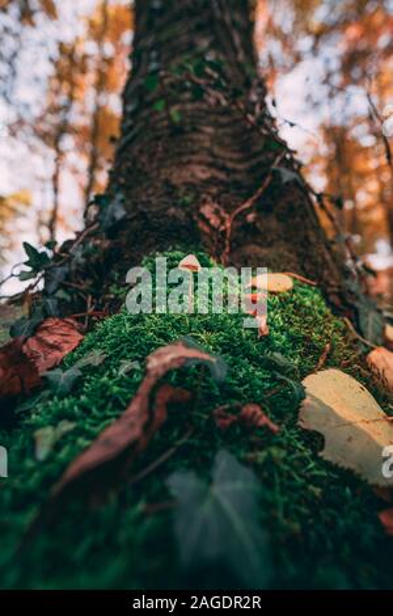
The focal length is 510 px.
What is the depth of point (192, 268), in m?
0.346
